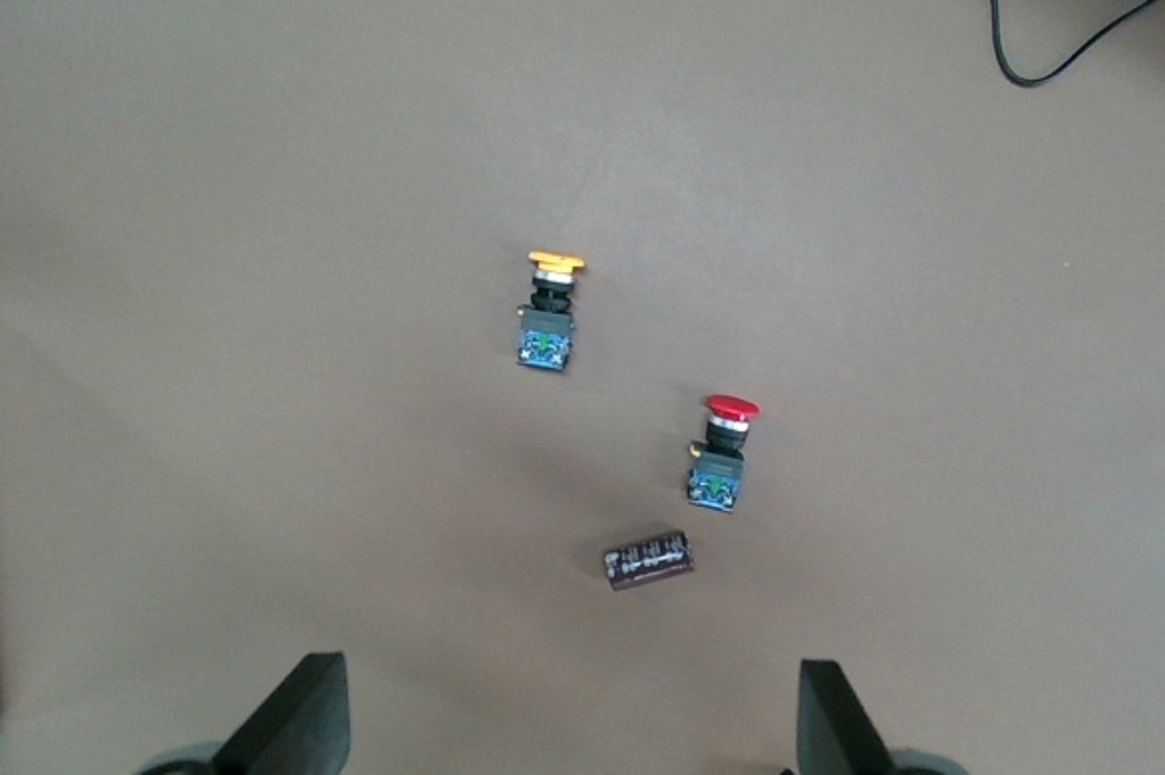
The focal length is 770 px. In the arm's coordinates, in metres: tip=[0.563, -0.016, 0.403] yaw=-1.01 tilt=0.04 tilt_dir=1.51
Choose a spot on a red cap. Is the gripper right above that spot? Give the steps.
Red cap: at (726, 406)
Going straight down, the gripper lands at: (629, 428)
Error right in the picture ≈ 0.068 m
Error up in the picture ≈ 0.019 m
Picture right, in the arm's axes = (cos(yaw), sin(yaw)) = (cos(-1.01), sin(-1.01)) = (0.532, -0.847)
Picture up, in the arm's axes = (-sin(yaw), cos(yaw)) = (0.847, 0.532)
Move = error right · picture right + error up · picture up = 0.068 · (0.532, -0.847) + 0.019 · (0.847, 0.532) = (0.052, -0.047) m
Target = tip + move = (0.563, -0.016) + (0.052, -0.047) = (0.615, -0.063) m
Distance to move = √(0.052² + (-0.047)²) = 0.070 m
Lined up (within 0.02 m)? 0.070 ≥ 0.02, so no
